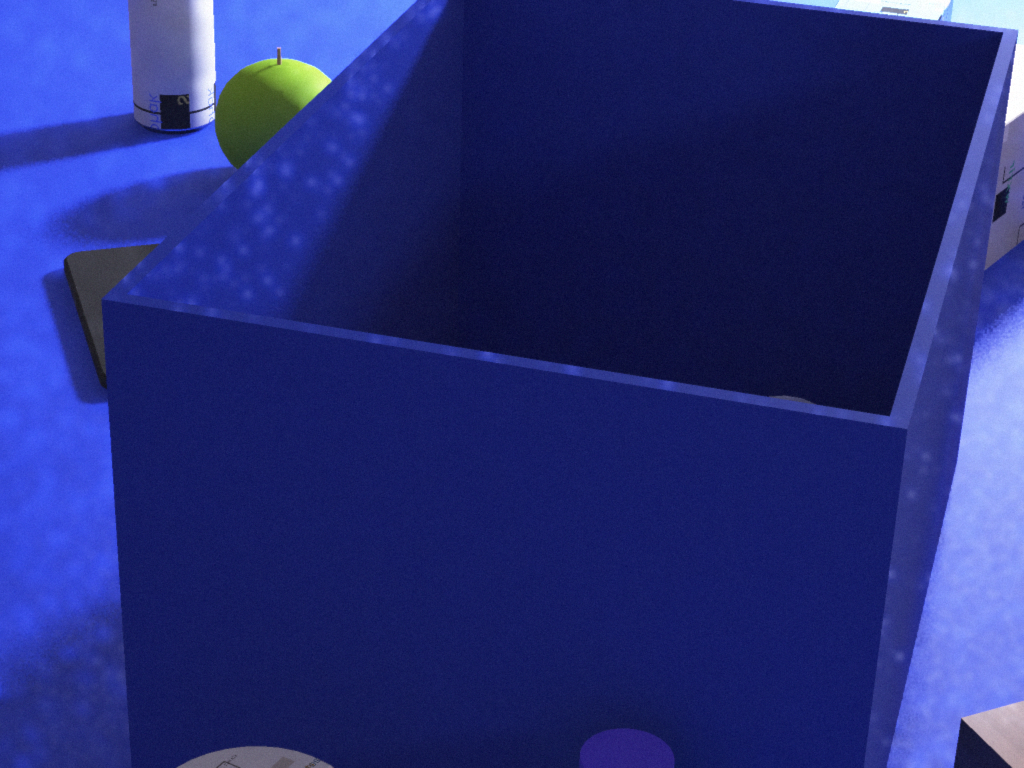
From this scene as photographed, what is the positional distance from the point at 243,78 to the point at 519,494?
679 mm

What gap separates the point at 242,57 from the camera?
1557mm

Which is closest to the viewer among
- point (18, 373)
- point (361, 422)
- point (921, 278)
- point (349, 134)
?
point (361, 422)

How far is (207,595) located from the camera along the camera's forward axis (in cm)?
76.2

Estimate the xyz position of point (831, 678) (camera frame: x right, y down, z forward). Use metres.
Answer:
(0.101, 0.093, 0.705)

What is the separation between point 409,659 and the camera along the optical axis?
74.9 cm

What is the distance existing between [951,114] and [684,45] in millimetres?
125

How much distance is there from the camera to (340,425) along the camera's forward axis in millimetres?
714

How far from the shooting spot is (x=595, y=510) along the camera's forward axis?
0.70 metres

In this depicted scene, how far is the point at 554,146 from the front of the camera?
41.85 inches

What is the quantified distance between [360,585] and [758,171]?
0.38 m

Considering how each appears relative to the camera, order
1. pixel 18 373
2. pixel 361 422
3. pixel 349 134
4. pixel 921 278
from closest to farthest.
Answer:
pixel 361 422 → pixel 349 134 → pixel 921 278 → pixel 18 373

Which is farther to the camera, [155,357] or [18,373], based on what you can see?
[18,373]

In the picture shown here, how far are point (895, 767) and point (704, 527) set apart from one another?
0.740 ft

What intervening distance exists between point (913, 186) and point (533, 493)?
38.3 cm

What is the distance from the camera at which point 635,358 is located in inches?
43.40

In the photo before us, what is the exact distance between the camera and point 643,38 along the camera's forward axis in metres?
1.03

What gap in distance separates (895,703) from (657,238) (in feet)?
0.97

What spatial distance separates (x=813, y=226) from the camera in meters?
1.04

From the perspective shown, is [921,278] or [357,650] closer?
[357,650]

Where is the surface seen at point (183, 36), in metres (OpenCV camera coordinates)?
(-0.206, -0.218, 1.394)

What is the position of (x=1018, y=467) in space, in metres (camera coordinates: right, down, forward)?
(0.246, 0.041, 1.081)

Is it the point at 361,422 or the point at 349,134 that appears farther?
the point at 349,134
